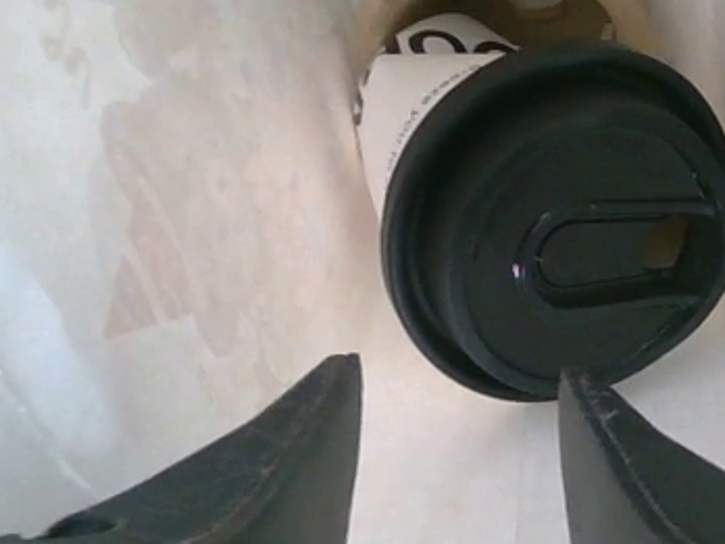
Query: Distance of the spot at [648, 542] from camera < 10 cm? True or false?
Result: True
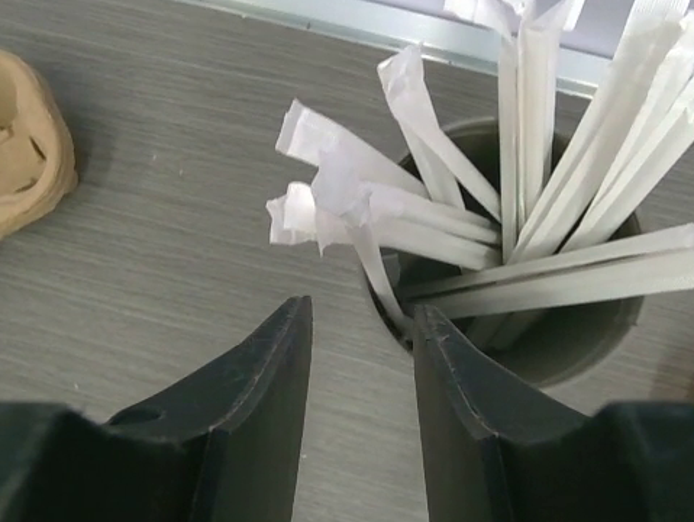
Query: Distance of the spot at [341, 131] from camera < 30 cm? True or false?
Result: True
